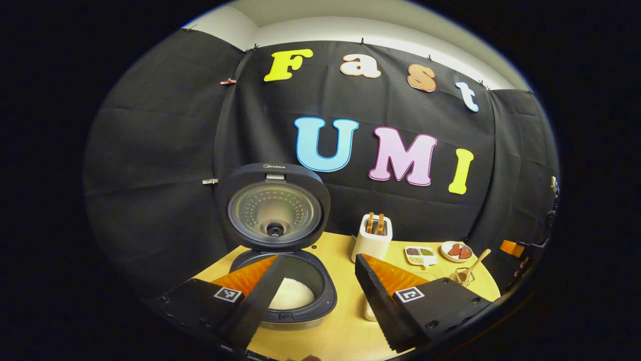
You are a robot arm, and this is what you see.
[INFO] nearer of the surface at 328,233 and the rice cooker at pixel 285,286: The rice cooker at pixel 285,286
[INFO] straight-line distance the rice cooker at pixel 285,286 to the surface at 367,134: 80 centimeters
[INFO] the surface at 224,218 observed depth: 30 centimeters
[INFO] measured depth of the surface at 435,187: 72 centimeters
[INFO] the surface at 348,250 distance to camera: 64 centimeters
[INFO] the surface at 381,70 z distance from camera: 64 centimeters
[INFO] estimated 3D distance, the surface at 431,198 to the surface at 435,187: 7 centimeters
